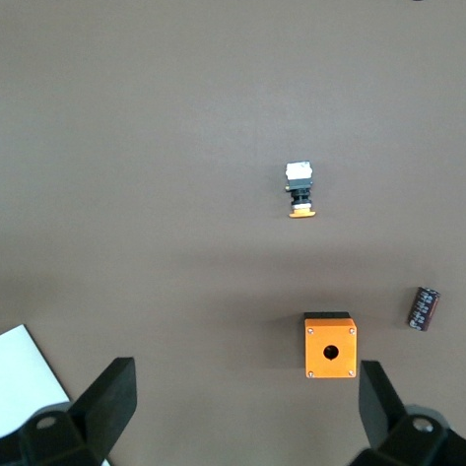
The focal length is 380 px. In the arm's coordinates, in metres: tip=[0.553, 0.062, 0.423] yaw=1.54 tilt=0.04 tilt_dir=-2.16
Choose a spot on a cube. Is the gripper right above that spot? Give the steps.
Cube: pixel (331, 345)
Where the gripper would land: (276, 243)
Error right in the picture ≈ 0.078 m
Error up in the picture ≈ -0.140 m
Picture right, in the arm's axes = (cos(yaw), sin(yaw)) = (cos(1.54), sin(1.54)) = (0.031, 1.000)
Picture up, in the arm's axes = (-sin(yaw), cos(yaw)) = (-1.000, 0.031)
Move = error right × picture right + error up × picture up = 0.078 × (0.031, 1.000) + (-0.140) × (-1.000, 0.031) = (0.142, 0.074) m
Target = tip + move = (0.553, 0.062) + (0.142, 0.074) = (0.695, 0.136) m
Distance to move = √(0.142² + 0.074²) = 0.160 m
Lined up (within 0.02 m)? 0.160 ≥ 0.02, so no
